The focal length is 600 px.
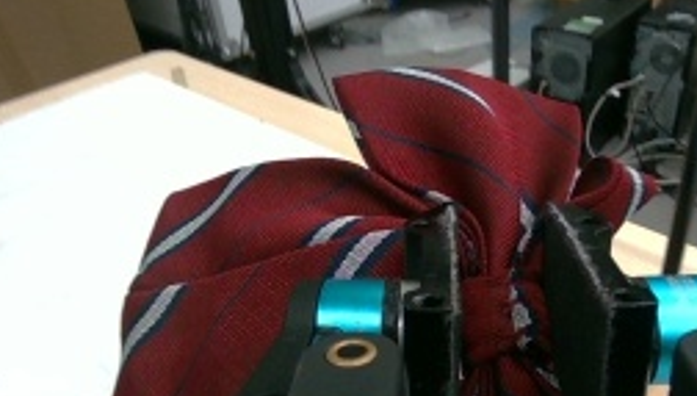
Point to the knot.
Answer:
(490, 319)

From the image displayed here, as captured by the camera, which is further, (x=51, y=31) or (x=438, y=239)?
(x=51, y=31)

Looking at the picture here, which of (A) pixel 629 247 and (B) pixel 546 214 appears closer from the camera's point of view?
(B) pixel 546 214

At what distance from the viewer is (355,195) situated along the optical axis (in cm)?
13.6

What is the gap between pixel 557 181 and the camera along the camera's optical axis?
0.449 feet

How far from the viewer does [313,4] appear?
2382 mm

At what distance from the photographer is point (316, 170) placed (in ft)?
0.45

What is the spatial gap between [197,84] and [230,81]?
3.4cm

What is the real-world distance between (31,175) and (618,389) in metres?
0.49

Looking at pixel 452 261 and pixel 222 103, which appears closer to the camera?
pixel 452 261

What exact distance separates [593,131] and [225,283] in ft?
5.32

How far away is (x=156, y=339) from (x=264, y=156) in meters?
0.35

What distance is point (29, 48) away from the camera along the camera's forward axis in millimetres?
1849

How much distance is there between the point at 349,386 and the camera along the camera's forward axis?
6.0 centimetres

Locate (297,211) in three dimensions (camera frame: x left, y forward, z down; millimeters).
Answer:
(10, 133, 3)

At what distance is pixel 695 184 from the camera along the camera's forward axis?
21.4 centimetres

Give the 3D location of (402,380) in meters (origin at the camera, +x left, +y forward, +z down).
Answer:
(-0.006, 0.062, 0.019)

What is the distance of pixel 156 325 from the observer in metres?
0.12
